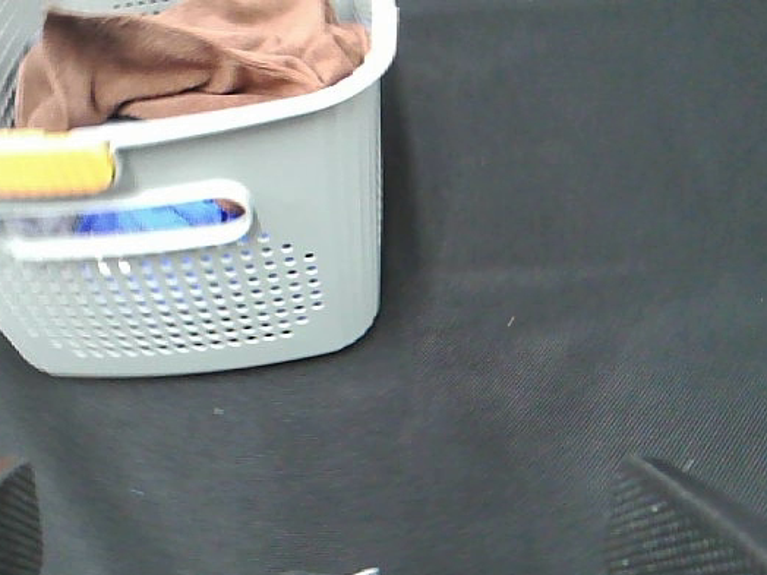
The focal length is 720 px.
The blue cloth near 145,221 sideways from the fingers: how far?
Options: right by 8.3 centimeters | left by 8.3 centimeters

left by 8.3 centimeters

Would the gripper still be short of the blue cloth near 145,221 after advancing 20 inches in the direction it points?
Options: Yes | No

No

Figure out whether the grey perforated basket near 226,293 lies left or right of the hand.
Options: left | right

left

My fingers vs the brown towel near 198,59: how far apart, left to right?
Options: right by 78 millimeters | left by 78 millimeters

left by 78 millimeters

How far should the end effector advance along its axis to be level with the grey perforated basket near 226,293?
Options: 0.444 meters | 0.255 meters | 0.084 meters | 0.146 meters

0.255 meters

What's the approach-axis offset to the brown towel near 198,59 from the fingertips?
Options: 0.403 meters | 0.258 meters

0.403 meters

